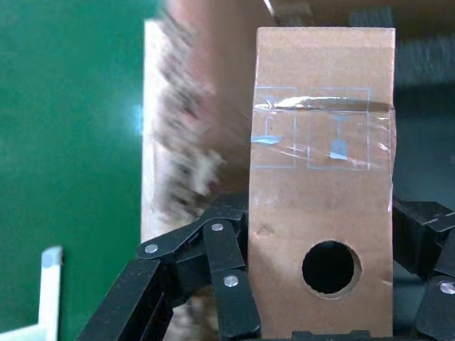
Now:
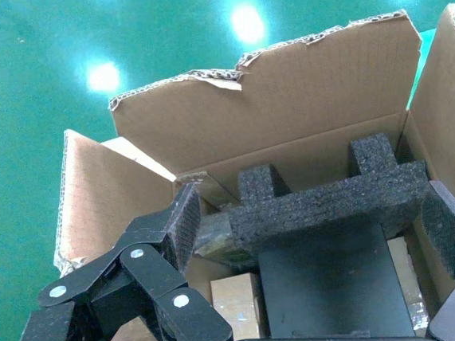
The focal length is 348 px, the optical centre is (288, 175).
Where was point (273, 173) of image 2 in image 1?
[394, 17]
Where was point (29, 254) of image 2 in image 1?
[94, 100]
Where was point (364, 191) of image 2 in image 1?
out of view
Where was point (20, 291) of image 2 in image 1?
[86, 136]
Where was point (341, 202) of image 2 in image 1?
out of view
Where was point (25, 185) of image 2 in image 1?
[91, 26]
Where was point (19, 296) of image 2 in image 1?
[85, 141]
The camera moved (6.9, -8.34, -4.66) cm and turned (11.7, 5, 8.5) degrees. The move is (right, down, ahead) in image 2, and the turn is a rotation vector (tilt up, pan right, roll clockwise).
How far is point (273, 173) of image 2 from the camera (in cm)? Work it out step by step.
Same point in image 1: (394, 17)
Lens distortion: small
Without the rotation = (394, 17) rotated by (-11.7, -5, -8.5) degrees = (338, 88)
Parallax in y = 88 - 173 = -85 px
Pixels from centre = 88 - 175 = -87 px
Depth = (focal length * move down - pixels from centre * move ahead) / parallax = (348 * (-8.34) - (-87) * (-4.66)) / (-85) = (-2902.32 - 405.42) / (-85) = -3307.74 / (-85) = 38.9 cm
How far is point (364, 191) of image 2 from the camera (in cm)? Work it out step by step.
Same point in image 1: out of view, so can't triangulate
Depth ~ 35.8 cm
